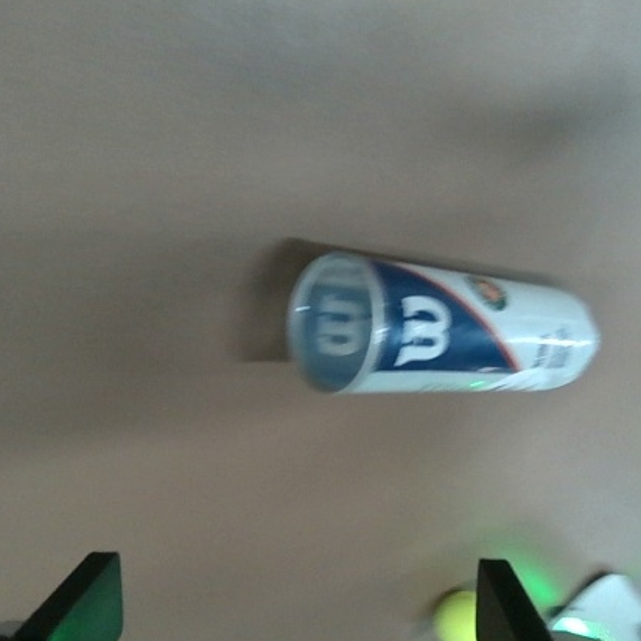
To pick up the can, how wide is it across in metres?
0.071 meters.
